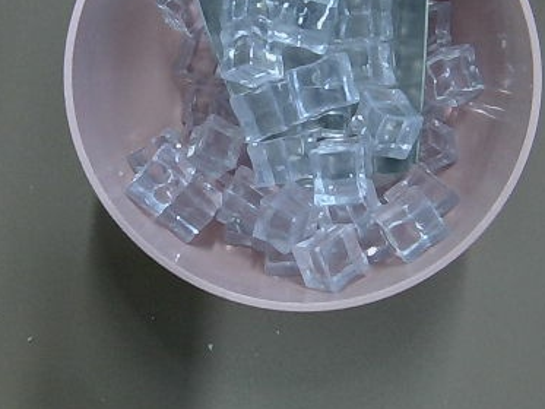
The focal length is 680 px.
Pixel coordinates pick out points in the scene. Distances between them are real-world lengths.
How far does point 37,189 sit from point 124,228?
0.408ft

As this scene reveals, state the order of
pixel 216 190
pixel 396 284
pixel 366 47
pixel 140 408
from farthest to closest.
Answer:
pixel 140 408 > pixel 216 190 > pixel 366 47 > pixel 396 284

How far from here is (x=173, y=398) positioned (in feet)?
1.20

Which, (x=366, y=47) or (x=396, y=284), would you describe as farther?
(x=366, y=47)

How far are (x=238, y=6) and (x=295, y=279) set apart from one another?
12.6cm

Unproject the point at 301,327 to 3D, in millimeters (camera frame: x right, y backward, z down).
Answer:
(16, -371, 67)

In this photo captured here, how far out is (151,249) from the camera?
0.27 metres

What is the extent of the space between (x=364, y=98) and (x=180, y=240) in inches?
4.16

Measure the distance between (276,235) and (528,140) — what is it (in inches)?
4.47

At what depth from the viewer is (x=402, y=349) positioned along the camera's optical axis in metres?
0.37

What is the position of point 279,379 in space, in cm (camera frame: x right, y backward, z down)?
(0.4, -36.9, 9.5)

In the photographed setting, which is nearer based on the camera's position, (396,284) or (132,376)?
(396,284)

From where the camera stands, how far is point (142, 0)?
32.2cm

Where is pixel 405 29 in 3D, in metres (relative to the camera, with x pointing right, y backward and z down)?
(0.059, -0.299, -0.077)

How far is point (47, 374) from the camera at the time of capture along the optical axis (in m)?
0.37

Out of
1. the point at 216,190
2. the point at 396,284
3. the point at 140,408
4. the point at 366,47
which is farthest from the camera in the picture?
the point at 140,408

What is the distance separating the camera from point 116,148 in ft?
1.02

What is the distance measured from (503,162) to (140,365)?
0.702 feet

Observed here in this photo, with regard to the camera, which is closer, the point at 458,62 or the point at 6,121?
the point at 458,62

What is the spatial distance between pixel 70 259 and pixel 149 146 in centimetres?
9.4

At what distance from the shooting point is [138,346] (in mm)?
368

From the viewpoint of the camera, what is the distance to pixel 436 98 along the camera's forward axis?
33.0 cm

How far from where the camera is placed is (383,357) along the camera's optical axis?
37.1 centimetres
